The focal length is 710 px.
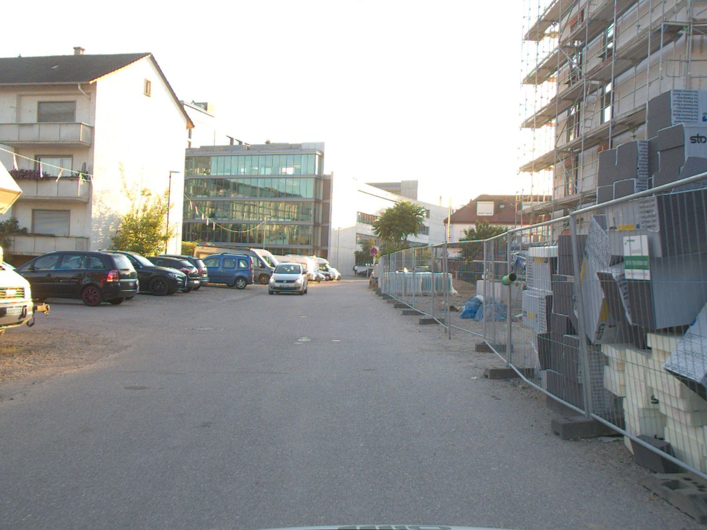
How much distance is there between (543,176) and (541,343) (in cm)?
2644

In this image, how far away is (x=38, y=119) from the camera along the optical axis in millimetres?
38538

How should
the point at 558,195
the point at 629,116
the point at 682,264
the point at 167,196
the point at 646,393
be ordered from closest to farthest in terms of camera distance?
1. the point at 682,264
2. the point at 646,393
3. the point at 629,116
4. the point at 558,195
5. the point at 167,196

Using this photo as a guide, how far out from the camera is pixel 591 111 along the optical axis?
25.9 meters

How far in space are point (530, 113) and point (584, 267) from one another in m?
29.2

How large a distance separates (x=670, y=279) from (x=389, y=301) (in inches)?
944

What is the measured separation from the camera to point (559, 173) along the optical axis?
104 ft

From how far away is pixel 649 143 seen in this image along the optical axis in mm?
7608

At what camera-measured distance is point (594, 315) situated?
21.1 ft

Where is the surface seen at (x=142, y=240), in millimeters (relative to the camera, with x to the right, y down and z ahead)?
(-11557, -1298, 39075)

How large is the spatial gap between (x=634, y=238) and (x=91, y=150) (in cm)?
3617

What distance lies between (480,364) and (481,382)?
179cm

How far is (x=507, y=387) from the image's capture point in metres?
9.13

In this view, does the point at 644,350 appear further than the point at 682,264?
Yes

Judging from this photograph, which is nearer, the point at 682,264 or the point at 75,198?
the point at 682,264

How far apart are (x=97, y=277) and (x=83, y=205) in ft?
57.0

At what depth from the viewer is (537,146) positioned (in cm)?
3113

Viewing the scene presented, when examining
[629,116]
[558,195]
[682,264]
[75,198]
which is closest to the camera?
[682,264]

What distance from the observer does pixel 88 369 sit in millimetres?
10052

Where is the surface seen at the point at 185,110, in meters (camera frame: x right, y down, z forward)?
(-10.83, -9.54, 46.08)

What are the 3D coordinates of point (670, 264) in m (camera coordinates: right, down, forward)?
(2.23, 0.00, 5.00)

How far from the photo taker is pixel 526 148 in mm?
34144
